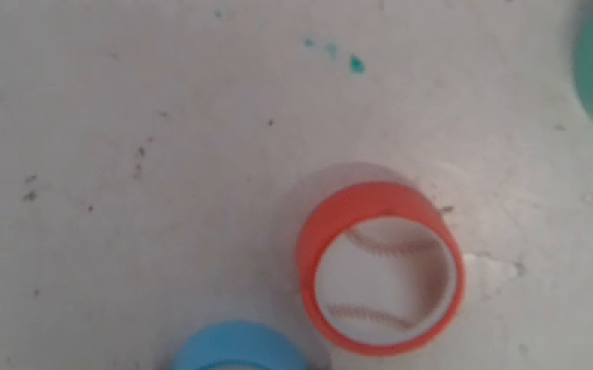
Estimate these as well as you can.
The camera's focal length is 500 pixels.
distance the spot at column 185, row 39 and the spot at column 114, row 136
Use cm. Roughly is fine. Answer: 2
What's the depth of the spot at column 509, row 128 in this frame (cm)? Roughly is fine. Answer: 8
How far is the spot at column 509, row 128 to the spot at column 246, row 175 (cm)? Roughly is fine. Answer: 4
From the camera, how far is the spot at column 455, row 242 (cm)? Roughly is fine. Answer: 8
